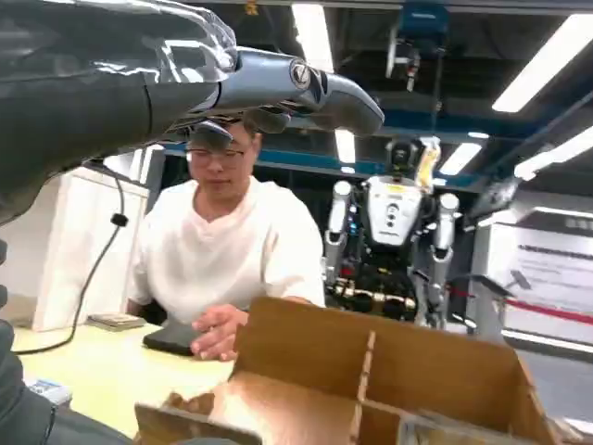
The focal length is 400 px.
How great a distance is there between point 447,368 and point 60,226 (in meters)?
0.54

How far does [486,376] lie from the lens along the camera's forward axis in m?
0.29

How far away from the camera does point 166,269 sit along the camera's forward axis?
0.88 metres

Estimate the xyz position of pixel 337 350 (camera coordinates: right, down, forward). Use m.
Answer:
(0.032, 0.102, 0.316)

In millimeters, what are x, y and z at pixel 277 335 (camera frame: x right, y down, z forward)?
(-16, 92, 324)

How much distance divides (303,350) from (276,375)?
3.1 centimetres

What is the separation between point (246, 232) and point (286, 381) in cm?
55.8

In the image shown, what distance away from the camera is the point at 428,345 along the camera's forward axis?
11.99 inches

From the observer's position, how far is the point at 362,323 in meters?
0.31

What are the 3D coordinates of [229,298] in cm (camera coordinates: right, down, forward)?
(-14.8, 16.5, 86.3)

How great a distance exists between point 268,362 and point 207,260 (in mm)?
568

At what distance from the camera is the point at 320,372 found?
317 millimetres

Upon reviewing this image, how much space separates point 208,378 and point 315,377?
238 millimetres

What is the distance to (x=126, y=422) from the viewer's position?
358mm

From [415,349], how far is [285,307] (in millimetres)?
105

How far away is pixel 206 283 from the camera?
86.8 cm

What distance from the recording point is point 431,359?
0.997 ft

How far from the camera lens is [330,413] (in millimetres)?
283
